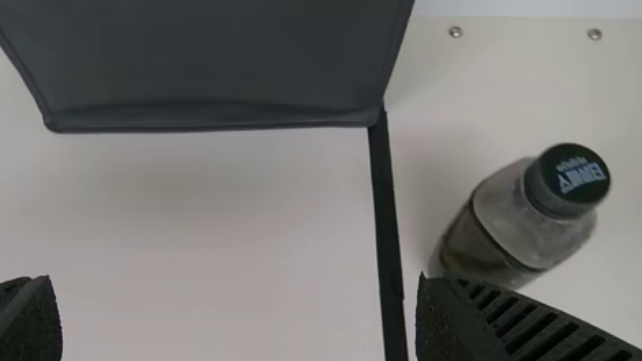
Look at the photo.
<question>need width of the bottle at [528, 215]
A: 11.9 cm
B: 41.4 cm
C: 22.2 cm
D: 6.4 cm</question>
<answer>D</answer>
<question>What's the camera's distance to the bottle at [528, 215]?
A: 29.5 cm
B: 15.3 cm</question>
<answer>A</answer>
